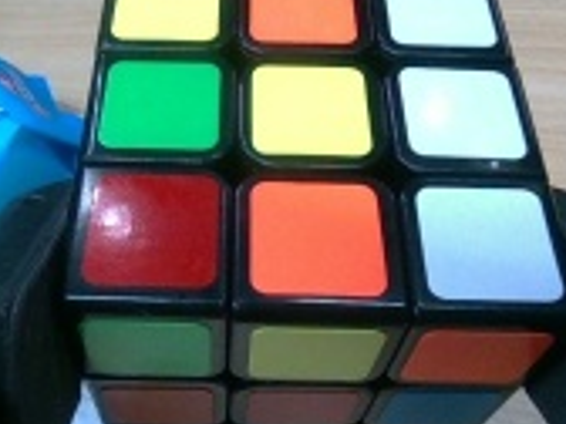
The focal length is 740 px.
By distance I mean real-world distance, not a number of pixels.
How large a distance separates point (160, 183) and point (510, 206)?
3.6 centimetres

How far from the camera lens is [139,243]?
7.0 centimetres

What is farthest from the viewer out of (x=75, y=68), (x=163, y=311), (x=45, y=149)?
(x=75, y=68)

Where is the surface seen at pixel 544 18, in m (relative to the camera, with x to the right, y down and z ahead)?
(0.116, -0.086, 0.334)

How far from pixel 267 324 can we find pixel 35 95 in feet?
0.989

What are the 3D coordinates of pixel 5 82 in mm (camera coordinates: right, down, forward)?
(-123, -57, 314)

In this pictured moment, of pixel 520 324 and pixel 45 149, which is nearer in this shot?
pixel 520 324

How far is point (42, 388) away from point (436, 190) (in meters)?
0.044

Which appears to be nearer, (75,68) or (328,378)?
(328,378)

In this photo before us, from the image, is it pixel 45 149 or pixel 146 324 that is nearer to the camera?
pixel 146 324

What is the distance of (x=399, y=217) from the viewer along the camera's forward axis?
7.5 cm

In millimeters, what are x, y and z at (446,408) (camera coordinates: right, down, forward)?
(20, 24, 91)

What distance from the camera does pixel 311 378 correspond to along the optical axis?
0.265 ft

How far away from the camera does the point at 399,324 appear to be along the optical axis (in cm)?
7.0

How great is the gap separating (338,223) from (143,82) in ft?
0.088

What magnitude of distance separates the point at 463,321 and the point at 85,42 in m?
0.422

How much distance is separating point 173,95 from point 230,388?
34 millimetres

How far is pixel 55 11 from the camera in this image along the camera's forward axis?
498 mm

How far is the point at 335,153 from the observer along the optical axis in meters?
0.078

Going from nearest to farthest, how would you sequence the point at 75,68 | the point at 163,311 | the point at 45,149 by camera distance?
the point at 163,311 < the point at 45,149 < the point at 75,68

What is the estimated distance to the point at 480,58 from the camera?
0.285 ft

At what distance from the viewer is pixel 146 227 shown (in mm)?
71

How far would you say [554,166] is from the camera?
0.890 ft
